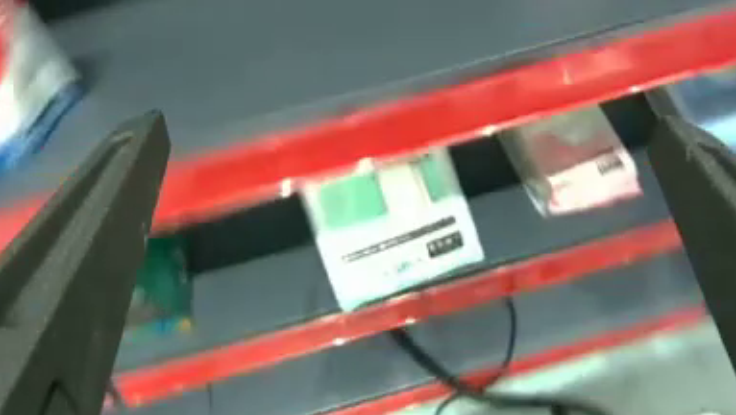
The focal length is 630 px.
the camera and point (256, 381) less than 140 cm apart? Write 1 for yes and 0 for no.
1
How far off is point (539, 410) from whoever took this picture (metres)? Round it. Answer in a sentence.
The camera sees point (539, 410) at a depth of 1.19 m.
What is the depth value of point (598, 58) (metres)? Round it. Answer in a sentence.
Point (598, 58) appears at a camera distance of 0.38 m.
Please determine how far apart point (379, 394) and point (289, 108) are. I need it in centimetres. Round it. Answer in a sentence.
The real-world distance between point (379, 394) and point (289, 108) is approximately 80 cm.
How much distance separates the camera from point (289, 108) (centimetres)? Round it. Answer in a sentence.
The distance between the lens and point (289, 108) is 38 cm.
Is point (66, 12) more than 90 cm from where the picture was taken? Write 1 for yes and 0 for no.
0
